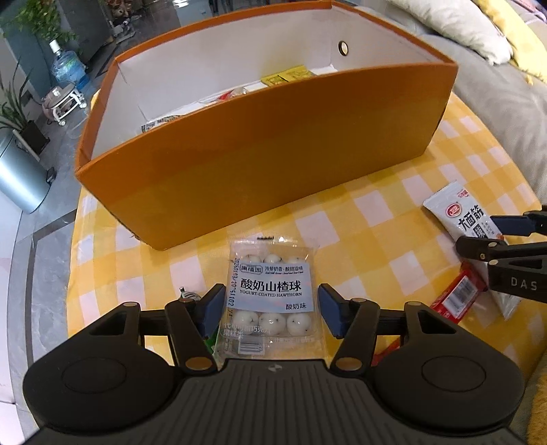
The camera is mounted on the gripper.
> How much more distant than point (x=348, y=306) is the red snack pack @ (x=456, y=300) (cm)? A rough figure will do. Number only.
5
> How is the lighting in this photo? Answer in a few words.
Bright and clear
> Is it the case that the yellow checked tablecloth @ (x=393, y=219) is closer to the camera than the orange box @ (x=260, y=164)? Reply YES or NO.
NO
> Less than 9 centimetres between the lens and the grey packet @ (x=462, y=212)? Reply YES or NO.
NO
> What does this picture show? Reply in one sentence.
A black gripper is at a clear packet of round white items on a yellow checked tablecloth, with an open orange-brown box behind it and other packets nearby.
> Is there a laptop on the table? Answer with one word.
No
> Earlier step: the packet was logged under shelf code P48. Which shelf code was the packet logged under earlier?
The packet was logged under shelf code P48.
